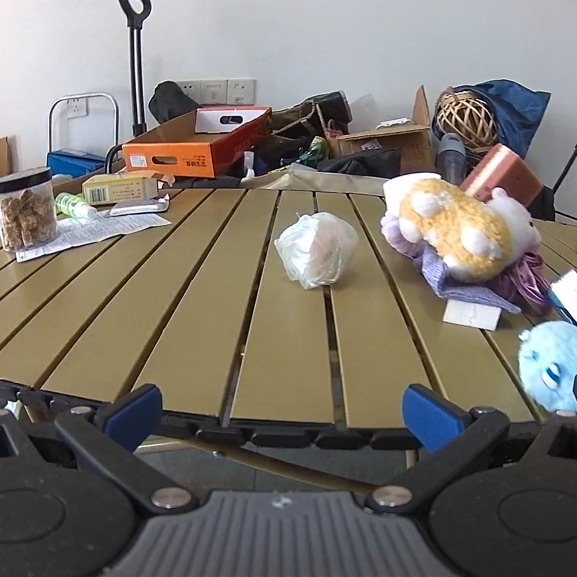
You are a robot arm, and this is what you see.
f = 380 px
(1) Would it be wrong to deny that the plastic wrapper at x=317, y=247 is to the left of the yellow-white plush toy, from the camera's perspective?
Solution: Yes.
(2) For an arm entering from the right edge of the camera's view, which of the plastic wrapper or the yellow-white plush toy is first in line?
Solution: The yellow-white plush toy.
